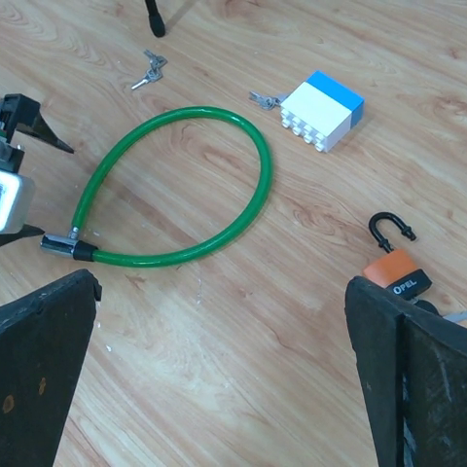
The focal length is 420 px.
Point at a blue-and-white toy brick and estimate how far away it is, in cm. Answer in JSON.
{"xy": [321, 109], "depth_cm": 42.7}
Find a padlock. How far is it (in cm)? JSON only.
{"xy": [393, 271], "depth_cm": 36.4}
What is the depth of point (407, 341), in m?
0.09
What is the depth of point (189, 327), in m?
0.40
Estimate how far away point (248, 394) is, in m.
0.37
